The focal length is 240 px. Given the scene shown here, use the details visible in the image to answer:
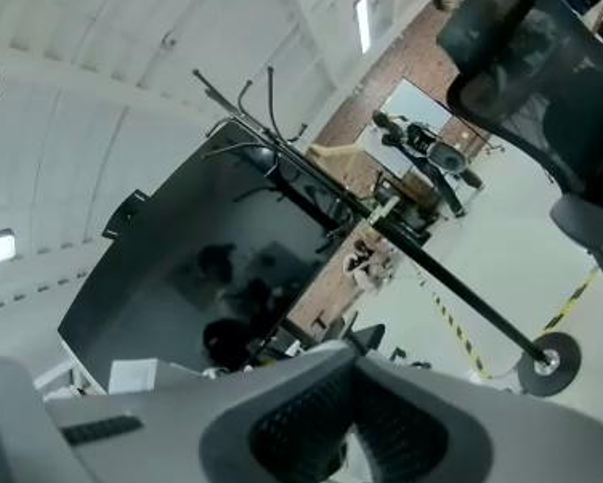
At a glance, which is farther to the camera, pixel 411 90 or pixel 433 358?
pixel 411 90

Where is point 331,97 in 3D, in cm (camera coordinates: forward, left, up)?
(397.8, -46.3, 263.3)

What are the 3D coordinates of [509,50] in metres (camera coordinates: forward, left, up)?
(0.406, -0.562, 0.546)

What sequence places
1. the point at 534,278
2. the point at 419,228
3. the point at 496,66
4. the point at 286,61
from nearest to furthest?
1. the point at 496,66
2. the point at 534,278
3. the point at 286,61
4. the point at 419,228

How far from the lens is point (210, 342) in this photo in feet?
2.858

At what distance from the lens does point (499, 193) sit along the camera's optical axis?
6.421 ft

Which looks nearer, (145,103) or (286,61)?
(145,103)

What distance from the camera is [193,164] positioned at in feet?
3.165

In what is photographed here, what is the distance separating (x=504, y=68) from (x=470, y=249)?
74.05 inches

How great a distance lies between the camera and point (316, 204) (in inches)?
37.54

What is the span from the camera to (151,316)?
0.878m

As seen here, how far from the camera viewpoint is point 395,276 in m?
3.386

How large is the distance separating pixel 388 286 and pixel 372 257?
658 mm

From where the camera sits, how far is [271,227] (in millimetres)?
934

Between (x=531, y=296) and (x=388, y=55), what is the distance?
445.8cm

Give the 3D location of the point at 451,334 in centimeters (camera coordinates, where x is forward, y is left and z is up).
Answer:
(145.7, -103.1, -68.5)

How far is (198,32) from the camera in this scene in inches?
62.85

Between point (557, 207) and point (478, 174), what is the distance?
3.185 metres

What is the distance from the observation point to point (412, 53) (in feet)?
10.799

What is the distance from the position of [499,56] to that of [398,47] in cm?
431.8

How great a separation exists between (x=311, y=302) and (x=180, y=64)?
4.321 m

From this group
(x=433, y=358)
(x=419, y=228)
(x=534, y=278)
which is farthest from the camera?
(x=419, y=228)

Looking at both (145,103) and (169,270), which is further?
(145,103)
